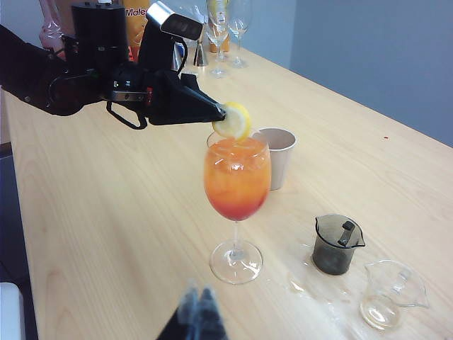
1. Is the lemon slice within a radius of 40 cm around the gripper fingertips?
yes
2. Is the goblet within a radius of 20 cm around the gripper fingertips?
no
